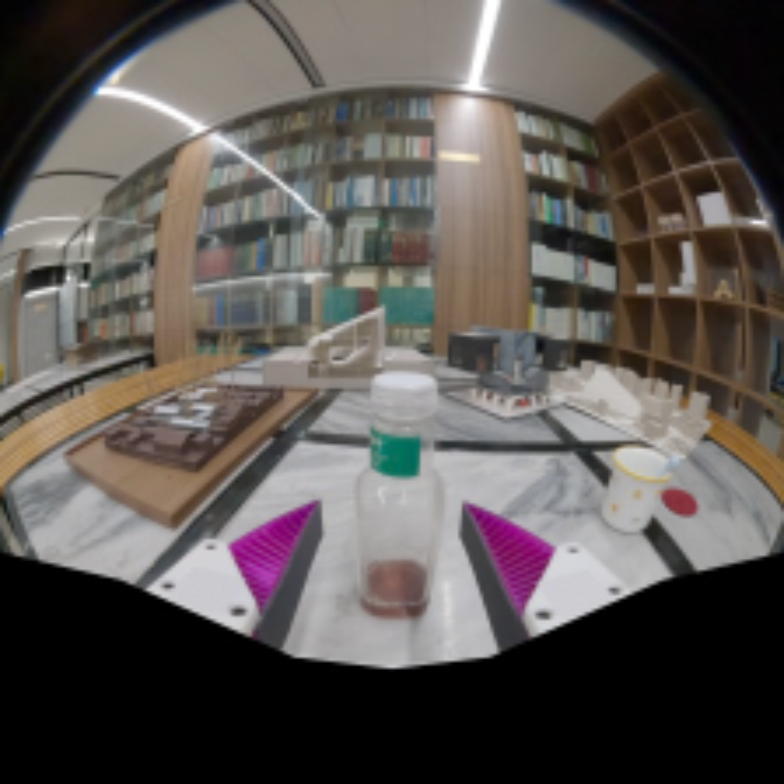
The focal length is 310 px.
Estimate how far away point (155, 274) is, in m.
2.35
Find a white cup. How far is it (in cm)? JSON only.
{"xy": [638, 481], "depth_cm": 26.0}
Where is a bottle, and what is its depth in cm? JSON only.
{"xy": [400, 495], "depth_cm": 18.6}
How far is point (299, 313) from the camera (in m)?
2.40
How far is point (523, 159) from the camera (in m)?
1.88
